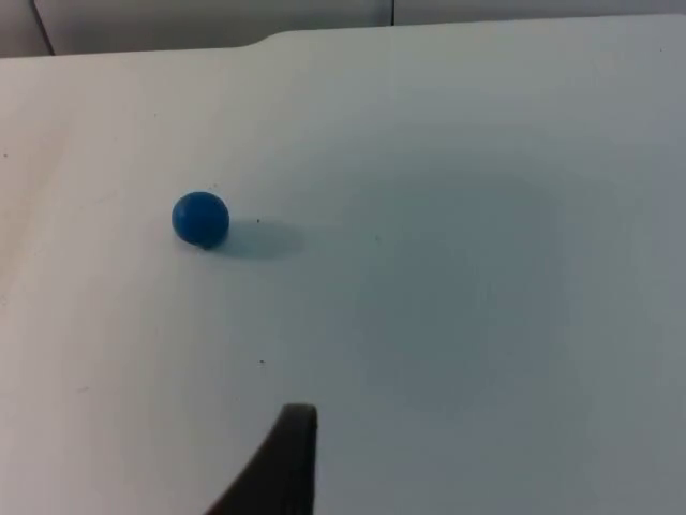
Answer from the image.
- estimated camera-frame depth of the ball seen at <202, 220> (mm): 490
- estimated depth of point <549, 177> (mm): 566
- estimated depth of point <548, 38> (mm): 719
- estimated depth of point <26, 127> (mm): 634
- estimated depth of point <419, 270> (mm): 497
